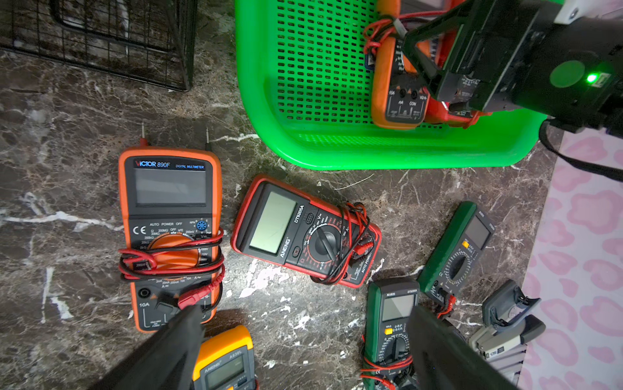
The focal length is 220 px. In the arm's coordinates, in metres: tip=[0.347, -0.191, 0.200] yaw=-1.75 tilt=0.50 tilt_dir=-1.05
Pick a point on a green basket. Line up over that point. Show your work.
Green basket: pixel (303, 76)
Going straight down, the gripper lands at: (250, 223)
Offset right in the picture ≈ 0.067 m
Offset up in the picture ≈ 0.149 m
Picture right, in the arm's axes = (cos(yaw), sin(yaw)) = (cos(-1.75), sin(-1.75)) = (-0.178, -0.984)
Picture up, in the arm's axes = (-sin(yaw), cos(yaw)) = (0.984, -0.178)
Move = offset right * picture right + offset up * picture up = 0.067 * (-0.178, -0.984) + 0.149 * (0.984, -0.178) = (0.135, -0.092) m
Goal = tip + move = (0.347, -0.191) + (0.135, -0.092) = (0.482, -0.283) m
Distance to move = sqrt(0.135^2 + (-0.092)^2) = 0.163 m
Lined up to begin with (within 0.02 m)? 0.163 >= 0.02, so no
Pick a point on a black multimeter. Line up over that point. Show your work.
Black multimeter: pixel (392, 294)
Going straight down, the gripper lands at: (250, 223)
Offset right in the picture ≈ 0.208 m
Offset up in the picture ≈ -0.128 m
Picture right, in the arm's axes = (cos(yaw), sin(yaw)) = (cos(-1.75), sin(-1.75)) = (-0.178, -0.984)
Picture up, in the arm's axes = (-sin(yaw), cos(yaw)) = (0.984, -0.178)
Move = offset right * picture right + offset up * picture up = 0.208 * (-0.178, -0.984) + (-0.128) * (0.984, -0.178) = (-0.163, -0.182) m
Goal = tip + move = (0.347, -0.191) + (-0.163, -0.182) = (0.184, -0.373) m
Distance to move = sqrt((-0.163)^2 + (-0.182)^2) = 0.244 m
Lined up to begin with (within 0.02 m)? 0.244 >= 0.02, so no
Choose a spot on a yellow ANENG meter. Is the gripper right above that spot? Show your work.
Yellow ANENG meter: pixel (224, 367)
Going straight down, the gripper lands at: (250, 223)
Offset right in the picture ≈ -0.034 m
Offset up in the picture ≈ -0.154 m
Picture right, in the arm's axes = (cos(yaw), sin(yaw)) = (cos(-1.75), sin(-1.75)) = (-0.178, -0.984)
Picture up, in the arm's axes = (-sin(yaw), cos(yaw)) = (0.984, -0.178)
Move = offset right * picture right + offset up * picture up = -0.034 * (-0.178, -0.984) + (-0.154) * (0.984, -0.178) = (-0.145, 0.061) m
Goal = tip + move = (0.347, -0.191) + (-0.145, 0.061) = (0.202, -0.130) m
Distance to move = sqrt((-0.145)^2 + 0.061^2) = 0.157 m
Lined up (within 0.02 m)? 0.157 >= 0.02, so no
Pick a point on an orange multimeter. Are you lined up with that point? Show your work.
Orange multimeter: pixel (172, 267)
Going straight down, the gripper lands at: (250, 223)
Offset right in the picture ≈ -0.073 m
Offset up in the picture ≈ -0.028 m
Picture right, in the arm's axes = (cos(yaw), sin(yaw)) = (cos(-1.75), sin(-1.75)) = (-0.178, -0.984)
Picture up, in the arm's axes = (-sin(yaw), cos(yaw)) = (0.984, -0.178)
Move = offset right * picture right + offset up * picture up = -0.073 * (-0.178, -0.984) + (-0.028) * (0.984, -0.178) = (-0.015, 0.077) m
Goal = tip + move = (0.347, -0.191) + (-0.015, 0.077) = (0.332, -0.114) m
Distance to move = sqrt((-0.015)^2 + 0.077^2) = 0.078 m
Lined up (within 0.02 m)? 0.078 >= 0.02, so no
